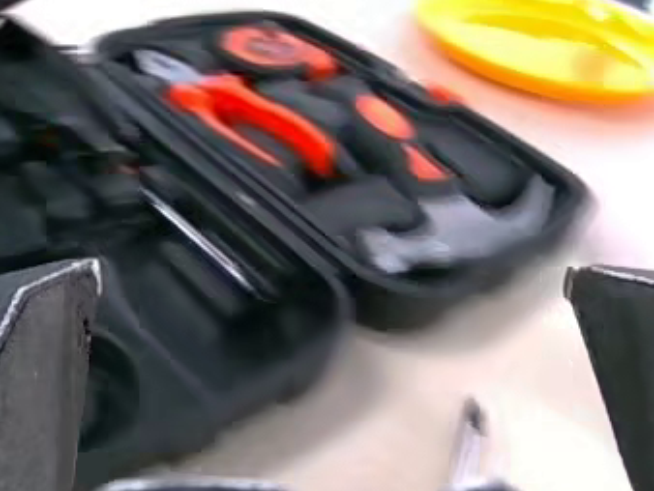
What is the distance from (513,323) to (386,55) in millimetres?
274

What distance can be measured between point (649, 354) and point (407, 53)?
18.96 inches

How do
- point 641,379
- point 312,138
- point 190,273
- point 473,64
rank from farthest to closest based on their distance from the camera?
point 473,64
point 312,138
point 190,273
point 641,379

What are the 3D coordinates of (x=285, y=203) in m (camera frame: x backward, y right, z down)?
(-0.305, -0.016, -0.017)

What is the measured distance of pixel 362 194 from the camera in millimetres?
325

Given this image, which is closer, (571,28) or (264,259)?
(264,259)

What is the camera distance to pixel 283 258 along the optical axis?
288mm

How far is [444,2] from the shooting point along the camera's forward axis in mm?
597

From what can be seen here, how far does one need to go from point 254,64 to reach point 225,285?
0.173 meters

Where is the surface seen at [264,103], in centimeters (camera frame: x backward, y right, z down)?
(-36.8, -3.0, -6.9)

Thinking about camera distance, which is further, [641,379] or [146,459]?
[146,459]

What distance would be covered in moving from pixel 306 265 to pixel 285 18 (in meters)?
0.238

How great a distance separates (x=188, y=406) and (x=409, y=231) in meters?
0.131

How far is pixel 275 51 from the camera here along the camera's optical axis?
0.431 meters

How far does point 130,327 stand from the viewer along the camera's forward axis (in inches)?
9.65

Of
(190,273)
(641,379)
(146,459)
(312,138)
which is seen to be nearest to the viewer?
(641,379)

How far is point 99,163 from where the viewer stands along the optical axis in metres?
0.308

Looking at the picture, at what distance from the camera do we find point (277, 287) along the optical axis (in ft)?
0.924

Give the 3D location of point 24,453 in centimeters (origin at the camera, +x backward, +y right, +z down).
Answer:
(-7.1, -2.9, 2.0)

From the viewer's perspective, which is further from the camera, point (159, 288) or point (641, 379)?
point (159, 288)

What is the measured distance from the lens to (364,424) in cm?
25.9

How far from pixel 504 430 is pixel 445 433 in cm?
2.2

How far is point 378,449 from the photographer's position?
252 millimetres
